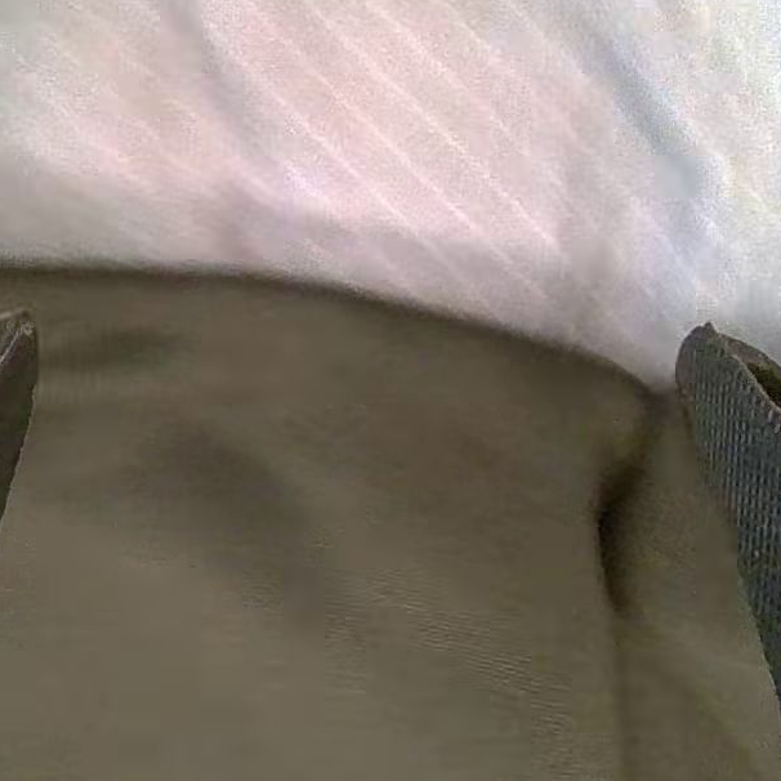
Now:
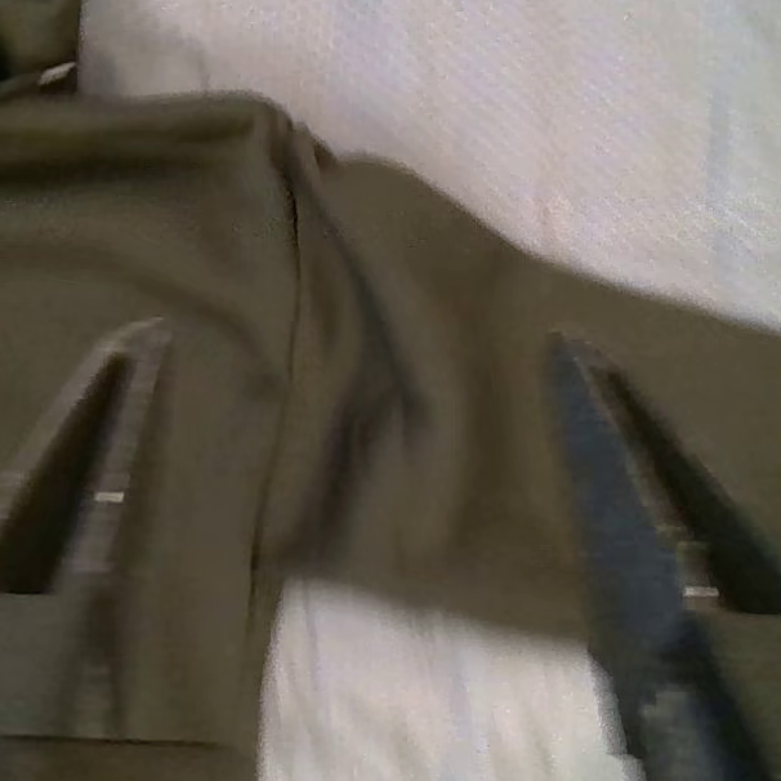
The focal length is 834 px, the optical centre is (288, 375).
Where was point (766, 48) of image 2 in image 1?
out of view
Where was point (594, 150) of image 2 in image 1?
out of view
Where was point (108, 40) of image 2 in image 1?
out of view
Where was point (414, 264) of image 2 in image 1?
out of view
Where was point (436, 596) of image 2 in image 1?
out of view
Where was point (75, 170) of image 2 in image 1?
out of view
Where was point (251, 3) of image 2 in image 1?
out of view
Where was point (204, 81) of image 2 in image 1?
out of view
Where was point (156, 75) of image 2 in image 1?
out of view
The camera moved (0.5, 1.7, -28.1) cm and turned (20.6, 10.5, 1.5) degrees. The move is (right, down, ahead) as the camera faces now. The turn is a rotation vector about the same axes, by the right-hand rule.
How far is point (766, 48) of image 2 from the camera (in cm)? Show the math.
Match in image 1: out of view, so can't triangulate
Depth by eye ≈ 44.3 cm
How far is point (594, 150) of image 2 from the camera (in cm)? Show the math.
Match in image 1: out of view, so can't triangulate
Depth by eye ≈ 43.6 cm
